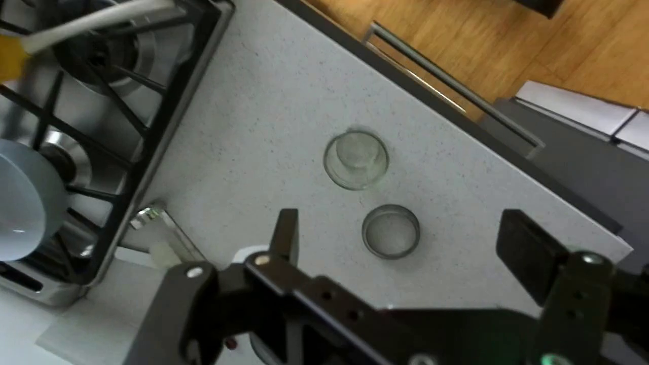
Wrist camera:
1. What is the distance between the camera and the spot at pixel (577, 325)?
~81mm
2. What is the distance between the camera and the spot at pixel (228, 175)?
~574mm
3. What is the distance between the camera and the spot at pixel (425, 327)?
~89mm
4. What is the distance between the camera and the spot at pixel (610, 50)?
~1272mm
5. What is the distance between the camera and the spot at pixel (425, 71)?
~557mm
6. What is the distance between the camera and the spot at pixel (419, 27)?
~1330mm
